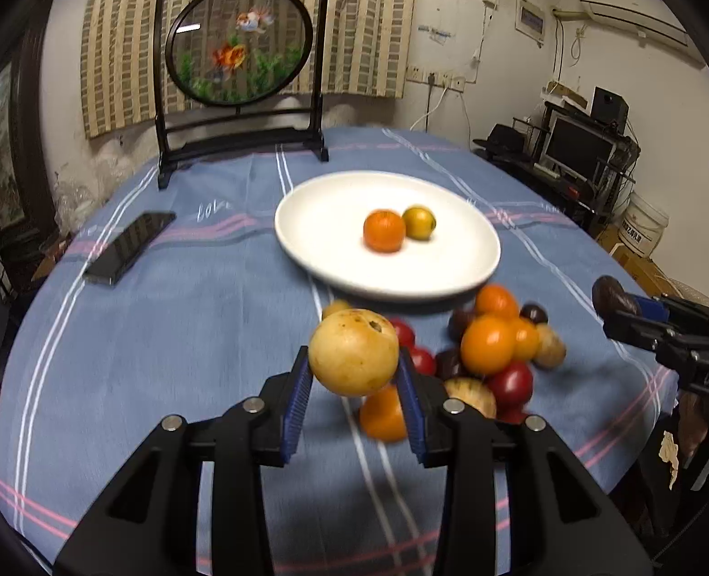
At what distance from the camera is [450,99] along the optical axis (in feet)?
3.67

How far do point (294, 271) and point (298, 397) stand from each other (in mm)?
189

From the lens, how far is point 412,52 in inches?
36.45

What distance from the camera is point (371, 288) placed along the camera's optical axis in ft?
0.70

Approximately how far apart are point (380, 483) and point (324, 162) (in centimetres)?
54.2

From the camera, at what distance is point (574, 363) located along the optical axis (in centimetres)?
20.0

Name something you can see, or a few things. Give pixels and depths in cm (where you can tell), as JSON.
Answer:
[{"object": "yellow-green citrus", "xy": [418, 222], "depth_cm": 29.6}, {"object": "bench", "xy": [180, 321], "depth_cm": 20.8}, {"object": "black stand", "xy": [239, 49]}, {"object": "white plate", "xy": [334, 230], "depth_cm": 31.9}, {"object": "black phone", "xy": [129, 248], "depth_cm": 26.4}, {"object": "tan round fruit", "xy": [354, 353], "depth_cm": 9.6}]

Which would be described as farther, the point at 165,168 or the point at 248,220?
the point at 165,168

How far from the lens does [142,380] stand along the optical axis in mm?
161

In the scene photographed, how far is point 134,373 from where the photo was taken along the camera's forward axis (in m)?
0.16

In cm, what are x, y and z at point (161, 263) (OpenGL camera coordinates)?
(-21.7, 2.6, -25.8)

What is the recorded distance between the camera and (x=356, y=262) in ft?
0.92

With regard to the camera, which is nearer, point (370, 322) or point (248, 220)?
point (370, 322)

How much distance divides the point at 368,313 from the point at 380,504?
0.12 meters

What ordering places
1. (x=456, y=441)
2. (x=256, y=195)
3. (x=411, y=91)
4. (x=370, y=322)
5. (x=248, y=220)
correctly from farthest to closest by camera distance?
1. (x=411, y=91)
2. (x=256, y=195)
3. (x=248, y=220)
4. (x=370, y=322)
5. (x=456, y=441)

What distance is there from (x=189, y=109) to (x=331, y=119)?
0.62 metres

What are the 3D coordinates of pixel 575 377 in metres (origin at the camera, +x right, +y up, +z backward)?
(0.206, -0.084, -0.188)

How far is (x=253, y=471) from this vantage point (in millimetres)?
52
